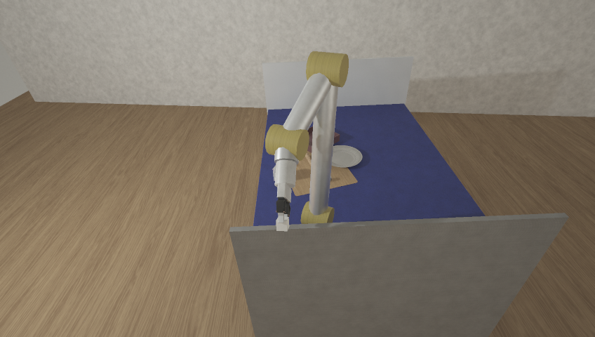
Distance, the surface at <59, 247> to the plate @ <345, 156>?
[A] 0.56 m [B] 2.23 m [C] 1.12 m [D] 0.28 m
[B]

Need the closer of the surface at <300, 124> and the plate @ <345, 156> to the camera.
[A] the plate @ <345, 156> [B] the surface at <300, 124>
[B]

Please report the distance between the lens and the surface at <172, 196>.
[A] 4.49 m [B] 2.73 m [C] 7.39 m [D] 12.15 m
[B]

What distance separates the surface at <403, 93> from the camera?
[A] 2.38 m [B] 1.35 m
[A]

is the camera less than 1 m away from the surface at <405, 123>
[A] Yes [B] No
[B]

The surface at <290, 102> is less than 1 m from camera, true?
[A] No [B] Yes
[A]

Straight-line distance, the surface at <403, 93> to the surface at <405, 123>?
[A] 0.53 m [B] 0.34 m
[B]

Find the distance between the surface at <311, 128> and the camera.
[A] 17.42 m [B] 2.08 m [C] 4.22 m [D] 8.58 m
[B]

